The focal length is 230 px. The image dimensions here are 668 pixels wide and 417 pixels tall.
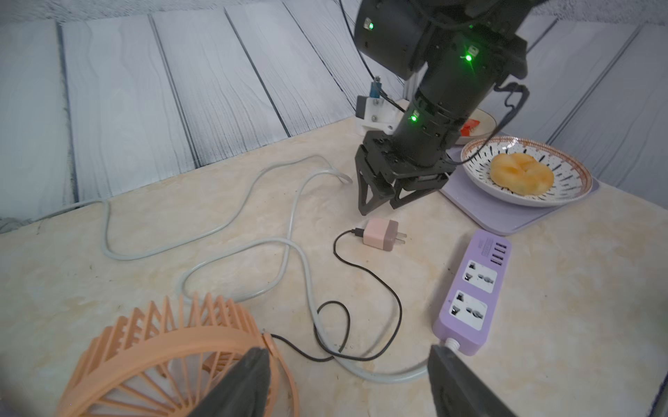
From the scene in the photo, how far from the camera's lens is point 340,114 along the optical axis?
0.662 metres

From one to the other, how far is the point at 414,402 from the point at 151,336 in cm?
22.1

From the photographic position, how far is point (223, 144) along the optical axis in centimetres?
53.4

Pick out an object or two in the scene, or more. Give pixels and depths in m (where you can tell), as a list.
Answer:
- yellow bun (523, 173): 0.381 m
- thin black cord (400, 309)
- patterned plate (484, 154)

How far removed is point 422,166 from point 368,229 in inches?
4.78

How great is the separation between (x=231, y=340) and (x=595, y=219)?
0.522 meters

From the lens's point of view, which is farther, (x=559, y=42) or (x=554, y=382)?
(x=559, y=42)

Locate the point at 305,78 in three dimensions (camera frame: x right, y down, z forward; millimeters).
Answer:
(-83, -330, 609)

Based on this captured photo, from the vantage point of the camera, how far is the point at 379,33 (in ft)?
0.634

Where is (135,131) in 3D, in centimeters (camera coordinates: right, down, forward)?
(-39.4, -15.0, 45.3)

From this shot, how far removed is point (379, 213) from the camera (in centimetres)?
38.3

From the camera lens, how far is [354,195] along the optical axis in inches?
16.37

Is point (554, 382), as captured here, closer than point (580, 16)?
Yes

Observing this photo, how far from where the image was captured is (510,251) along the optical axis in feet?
0.980

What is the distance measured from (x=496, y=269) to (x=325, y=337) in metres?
0.215

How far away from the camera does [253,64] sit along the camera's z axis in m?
0.552

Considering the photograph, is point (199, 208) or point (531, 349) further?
point (199, 208)

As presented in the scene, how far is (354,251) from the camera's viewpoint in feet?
1.098
